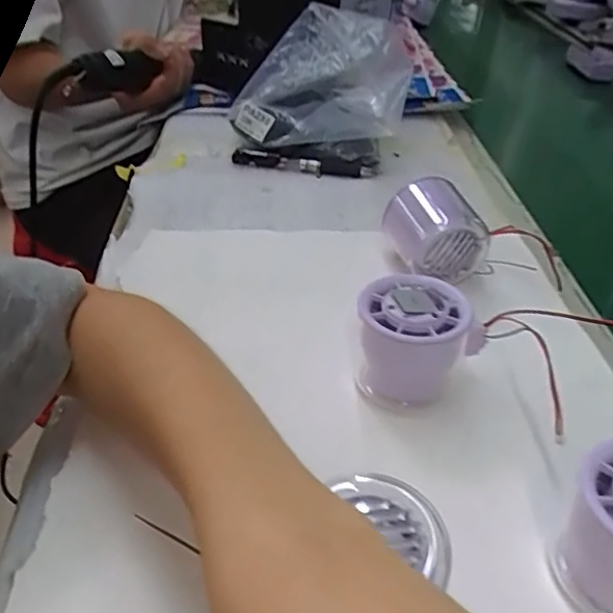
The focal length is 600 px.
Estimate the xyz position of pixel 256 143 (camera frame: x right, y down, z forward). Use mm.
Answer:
(-48, -154, 573)

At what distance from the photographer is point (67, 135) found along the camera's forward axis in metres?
0.933

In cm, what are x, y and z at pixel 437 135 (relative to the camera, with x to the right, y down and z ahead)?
(14.5, -18.8, 66.3)

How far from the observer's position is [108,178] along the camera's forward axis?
2.930 ft

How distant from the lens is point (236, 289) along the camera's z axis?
1.425ft

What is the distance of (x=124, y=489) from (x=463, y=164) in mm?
456

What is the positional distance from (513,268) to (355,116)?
232mm

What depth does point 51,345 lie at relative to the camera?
25.9cm

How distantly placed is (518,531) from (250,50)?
602 mm

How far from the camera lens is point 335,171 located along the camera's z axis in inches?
22.32

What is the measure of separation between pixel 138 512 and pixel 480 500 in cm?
16.3

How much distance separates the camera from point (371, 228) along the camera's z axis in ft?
1.481

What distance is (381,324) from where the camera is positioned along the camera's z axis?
11.90 inches

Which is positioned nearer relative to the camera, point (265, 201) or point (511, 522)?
point (511, 522)

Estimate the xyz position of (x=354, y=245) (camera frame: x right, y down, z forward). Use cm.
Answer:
(3.6, -4.6, 45.2)

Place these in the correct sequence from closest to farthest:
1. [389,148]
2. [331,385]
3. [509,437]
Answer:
[509,437], [331,385], [389,148]

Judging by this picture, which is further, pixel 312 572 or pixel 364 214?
pixel 364 214

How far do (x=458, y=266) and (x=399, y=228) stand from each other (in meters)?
0.050

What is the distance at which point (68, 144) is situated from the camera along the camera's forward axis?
92.9cm

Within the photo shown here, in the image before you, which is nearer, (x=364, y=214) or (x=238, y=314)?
(x=238, y=314)

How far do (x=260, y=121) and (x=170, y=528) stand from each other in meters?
0.408

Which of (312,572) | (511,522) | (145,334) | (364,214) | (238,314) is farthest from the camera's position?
(364,214)

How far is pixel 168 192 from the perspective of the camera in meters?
0.513
